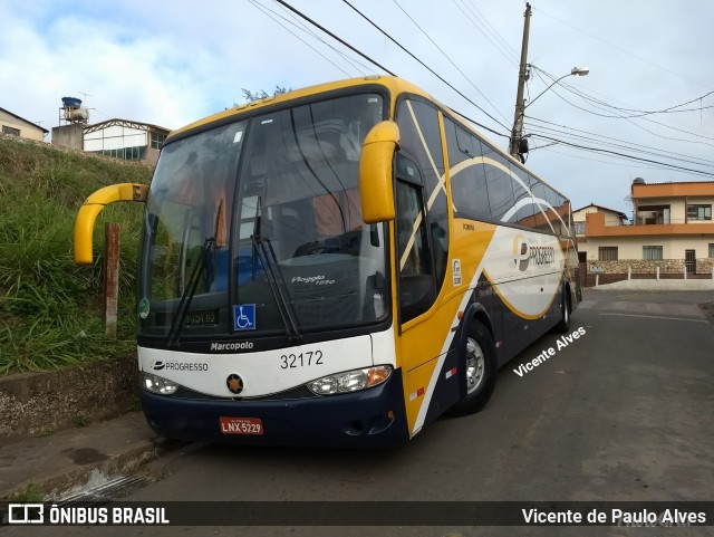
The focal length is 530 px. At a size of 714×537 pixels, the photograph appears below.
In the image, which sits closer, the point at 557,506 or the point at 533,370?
the point at 557,506

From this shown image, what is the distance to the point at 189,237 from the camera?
4.44 meters

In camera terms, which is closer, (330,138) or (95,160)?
(330,138)

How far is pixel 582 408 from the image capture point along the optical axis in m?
5.88

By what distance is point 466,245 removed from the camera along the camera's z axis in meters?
5.52

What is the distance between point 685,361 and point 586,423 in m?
4.35

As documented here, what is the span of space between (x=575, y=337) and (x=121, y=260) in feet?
29.2

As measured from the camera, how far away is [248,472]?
14.4 ft

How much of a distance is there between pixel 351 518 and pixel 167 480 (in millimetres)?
1739

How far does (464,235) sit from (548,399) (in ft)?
7.74

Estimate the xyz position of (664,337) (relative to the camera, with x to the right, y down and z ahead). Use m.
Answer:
(6.39, 1.44, 11.10)

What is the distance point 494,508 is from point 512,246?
442 cm

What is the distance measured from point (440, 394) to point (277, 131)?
259 centimetres

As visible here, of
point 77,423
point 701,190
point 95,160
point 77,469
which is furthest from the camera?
point 701,190

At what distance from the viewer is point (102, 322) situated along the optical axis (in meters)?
6.31

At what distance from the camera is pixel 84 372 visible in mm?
5492

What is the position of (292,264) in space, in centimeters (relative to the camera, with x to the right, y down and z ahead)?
(-48, -3, 397)

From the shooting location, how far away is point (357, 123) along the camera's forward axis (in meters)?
4.19

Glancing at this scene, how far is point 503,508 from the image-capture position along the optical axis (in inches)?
140

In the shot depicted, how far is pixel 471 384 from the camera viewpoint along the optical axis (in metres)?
5.66

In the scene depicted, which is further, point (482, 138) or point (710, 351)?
point (710, 351)

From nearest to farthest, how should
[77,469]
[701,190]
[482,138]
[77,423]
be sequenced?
[77,469] → [77,423] → [482,138] → [701,190]

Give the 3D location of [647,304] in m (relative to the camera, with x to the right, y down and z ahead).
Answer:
(11.09, 1.36, 20.38)
